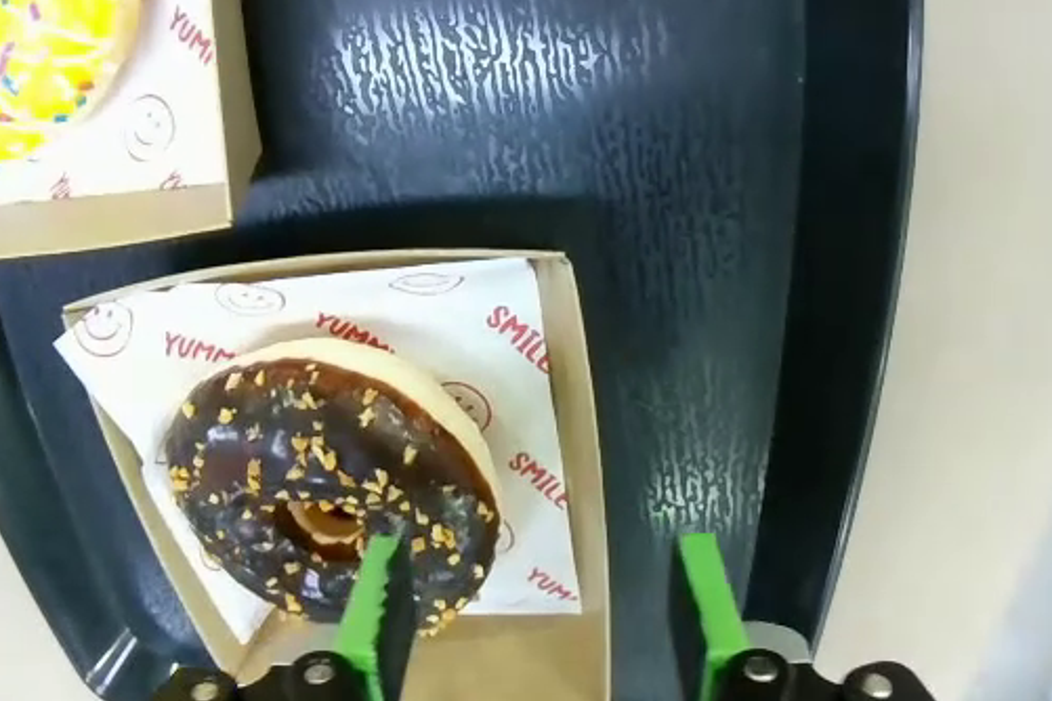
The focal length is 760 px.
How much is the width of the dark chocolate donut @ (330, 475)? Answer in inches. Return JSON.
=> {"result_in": 3.2}
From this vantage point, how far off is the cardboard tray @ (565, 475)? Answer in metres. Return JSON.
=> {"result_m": 0.188}
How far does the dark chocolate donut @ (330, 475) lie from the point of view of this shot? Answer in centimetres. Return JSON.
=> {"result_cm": 16.1}
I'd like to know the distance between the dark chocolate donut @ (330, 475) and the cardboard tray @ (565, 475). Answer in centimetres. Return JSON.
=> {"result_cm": 5.9}
